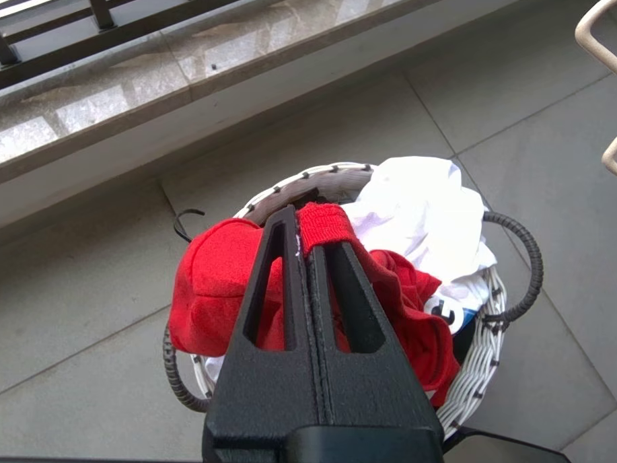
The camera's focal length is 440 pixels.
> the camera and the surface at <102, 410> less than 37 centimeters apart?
No
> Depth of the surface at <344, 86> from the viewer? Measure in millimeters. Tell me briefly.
The camera sees the surface at <344, 86> at a depth of 965 millimeters.
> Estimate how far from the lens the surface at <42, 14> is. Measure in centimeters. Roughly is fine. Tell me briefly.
The surface at <42, 14> lies at roughly 52 centimeters from the camera.
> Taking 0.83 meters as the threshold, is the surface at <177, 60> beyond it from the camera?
No
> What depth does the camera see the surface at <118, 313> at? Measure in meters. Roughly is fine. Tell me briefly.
Relative to the camera, the surface at <118, 313> sits at a depth of 0.78 meters.
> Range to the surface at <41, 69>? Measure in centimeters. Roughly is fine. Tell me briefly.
The camera is separated from the surface at <41, 69> by 53 centimeters.
